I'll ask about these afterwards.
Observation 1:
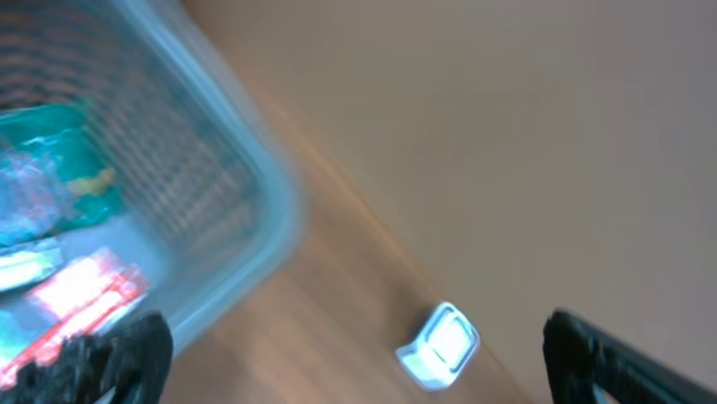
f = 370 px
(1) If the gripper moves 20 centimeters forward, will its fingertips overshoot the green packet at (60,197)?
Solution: no
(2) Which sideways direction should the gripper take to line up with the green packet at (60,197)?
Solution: left
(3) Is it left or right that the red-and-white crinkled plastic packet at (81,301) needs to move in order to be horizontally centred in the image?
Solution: right
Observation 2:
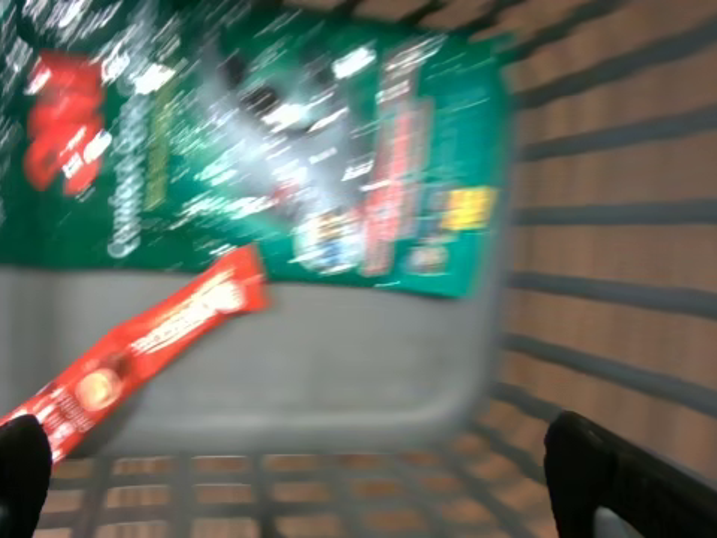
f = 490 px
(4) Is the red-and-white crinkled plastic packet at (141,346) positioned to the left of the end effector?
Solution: yes
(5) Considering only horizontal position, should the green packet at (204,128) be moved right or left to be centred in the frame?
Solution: right
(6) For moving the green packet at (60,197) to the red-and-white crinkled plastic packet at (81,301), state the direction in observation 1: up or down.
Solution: down
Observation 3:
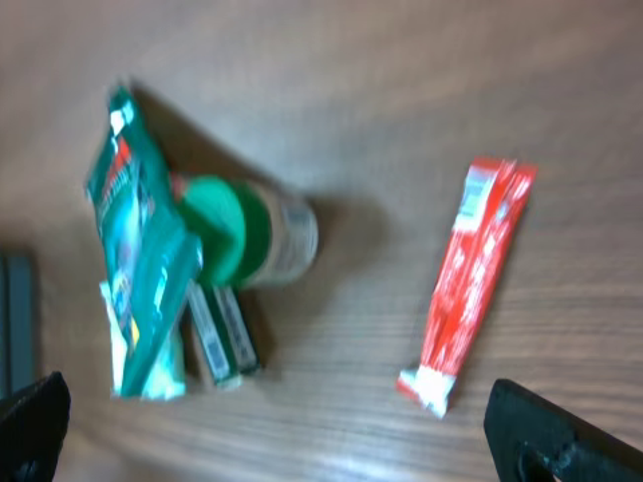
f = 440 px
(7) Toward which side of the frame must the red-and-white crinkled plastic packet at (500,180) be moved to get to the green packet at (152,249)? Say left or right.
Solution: left
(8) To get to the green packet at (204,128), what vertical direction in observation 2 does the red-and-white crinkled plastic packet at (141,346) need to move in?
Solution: up
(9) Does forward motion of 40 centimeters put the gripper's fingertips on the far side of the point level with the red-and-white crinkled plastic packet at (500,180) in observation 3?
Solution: yes
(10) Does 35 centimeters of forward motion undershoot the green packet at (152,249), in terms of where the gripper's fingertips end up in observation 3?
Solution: no
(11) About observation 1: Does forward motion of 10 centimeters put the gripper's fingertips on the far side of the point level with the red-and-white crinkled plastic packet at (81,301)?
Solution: no
